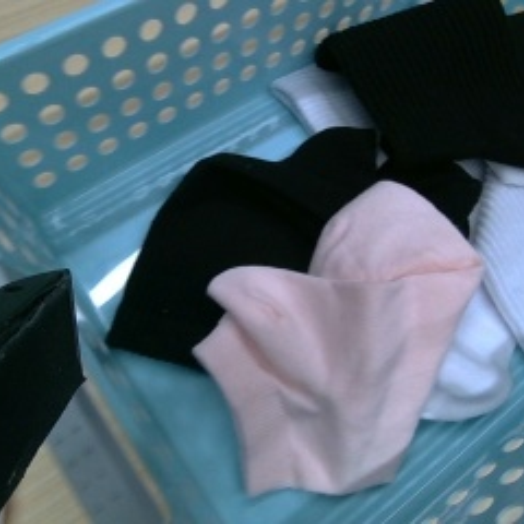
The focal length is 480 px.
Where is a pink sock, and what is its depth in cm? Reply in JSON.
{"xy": [319, 354], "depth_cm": 17.9}
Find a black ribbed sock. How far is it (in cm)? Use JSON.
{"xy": [429, 62], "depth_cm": 21.8}
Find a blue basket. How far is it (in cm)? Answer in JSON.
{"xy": [53, 134], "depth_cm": 18.2}
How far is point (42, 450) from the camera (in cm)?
18.6
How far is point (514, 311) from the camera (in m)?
0.207
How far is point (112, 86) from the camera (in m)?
0.182
